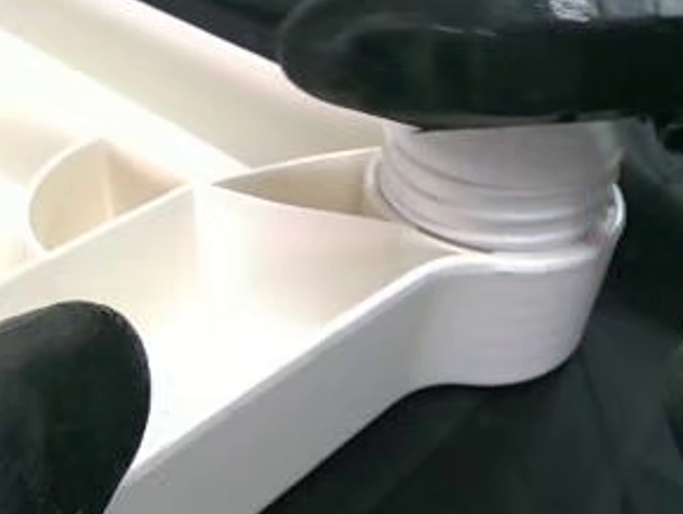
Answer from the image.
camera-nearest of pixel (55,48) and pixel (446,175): pixel (446,175)
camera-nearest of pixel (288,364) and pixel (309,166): pixel (288,364)
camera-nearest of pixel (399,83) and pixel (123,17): pixel (399,83)
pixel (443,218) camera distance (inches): 7
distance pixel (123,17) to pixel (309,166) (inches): 3
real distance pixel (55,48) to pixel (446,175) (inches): 6
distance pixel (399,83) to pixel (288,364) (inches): 2
